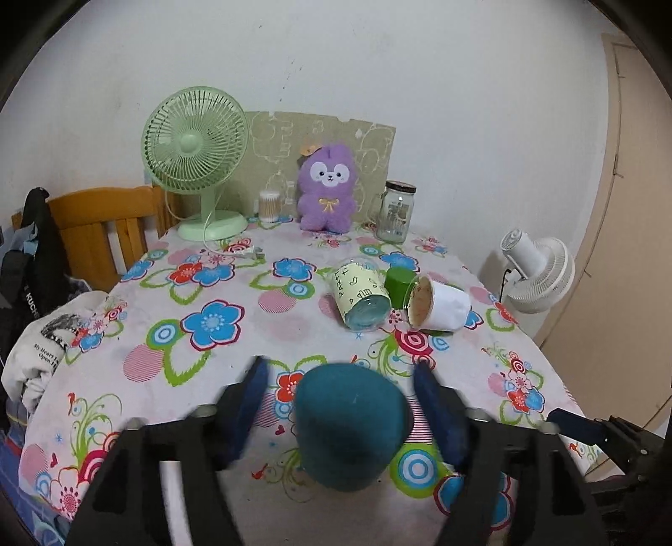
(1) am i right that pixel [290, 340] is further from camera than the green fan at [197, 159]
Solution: no
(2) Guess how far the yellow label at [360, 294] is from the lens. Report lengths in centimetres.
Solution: 29.2 centimetres
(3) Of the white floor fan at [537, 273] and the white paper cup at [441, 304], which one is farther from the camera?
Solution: the white floor fan
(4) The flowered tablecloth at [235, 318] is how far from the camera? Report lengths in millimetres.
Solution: 316 millimetres
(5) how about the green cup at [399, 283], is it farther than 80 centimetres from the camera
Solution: no
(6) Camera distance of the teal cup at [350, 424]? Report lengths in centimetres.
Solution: 10.6 centimetres
